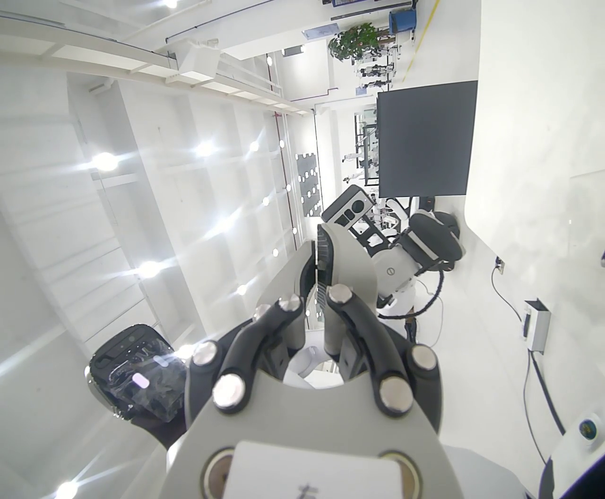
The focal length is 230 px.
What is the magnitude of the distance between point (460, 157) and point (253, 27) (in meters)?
4.674

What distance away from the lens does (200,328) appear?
4.244 m

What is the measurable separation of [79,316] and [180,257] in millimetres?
1665

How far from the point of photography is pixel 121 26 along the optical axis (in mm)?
3165

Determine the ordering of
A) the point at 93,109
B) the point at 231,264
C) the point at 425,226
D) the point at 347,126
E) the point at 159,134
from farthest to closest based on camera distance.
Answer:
the point at 347,126 > the point at 231,264 > the point at 159,134 > the point at 93,109 > the point at 425,226

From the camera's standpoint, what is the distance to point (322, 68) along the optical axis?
556.3cm

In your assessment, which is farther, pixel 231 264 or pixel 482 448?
pixel 231 264

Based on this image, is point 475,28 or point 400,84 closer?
point 475,28

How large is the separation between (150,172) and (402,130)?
397.5 cm

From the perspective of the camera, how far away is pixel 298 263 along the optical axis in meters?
0.113

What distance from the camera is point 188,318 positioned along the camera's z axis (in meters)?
4.109

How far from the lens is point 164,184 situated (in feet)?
12.506

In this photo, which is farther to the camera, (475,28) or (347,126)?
(347,126)

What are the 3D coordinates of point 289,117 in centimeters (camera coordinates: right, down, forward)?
(-78.2, -367.7, 658.8)

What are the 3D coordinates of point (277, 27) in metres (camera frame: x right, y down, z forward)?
(-0.712, -3.876, 3.832)

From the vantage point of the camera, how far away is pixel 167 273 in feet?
12.565

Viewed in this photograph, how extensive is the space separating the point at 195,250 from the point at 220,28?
4.354 meters

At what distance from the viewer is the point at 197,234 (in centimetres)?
437.7

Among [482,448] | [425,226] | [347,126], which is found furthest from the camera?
[347,126]

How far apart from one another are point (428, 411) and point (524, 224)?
17.87 inches

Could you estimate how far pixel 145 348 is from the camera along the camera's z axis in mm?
488

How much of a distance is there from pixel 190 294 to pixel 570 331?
471.2 centimetres

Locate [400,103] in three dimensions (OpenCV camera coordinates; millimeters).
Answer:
(579, -955, 1545)
